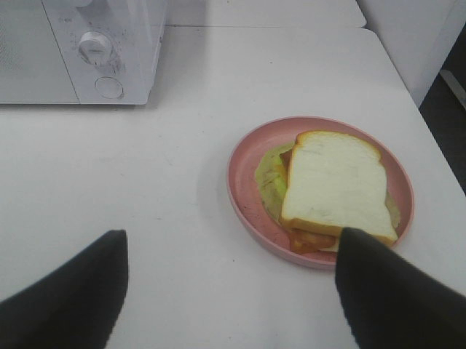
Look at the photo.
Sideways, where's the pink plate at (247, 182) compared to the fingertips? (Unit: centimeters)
2.4 centimeters right.
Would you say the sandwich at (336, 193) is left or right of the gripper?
Right.
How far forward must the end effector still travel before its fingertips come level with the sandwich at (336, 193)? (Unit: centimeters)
23.3 centimeters.
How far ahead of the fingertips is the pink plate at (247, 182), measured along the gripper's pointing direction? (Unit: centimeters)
29.4 centimeters.
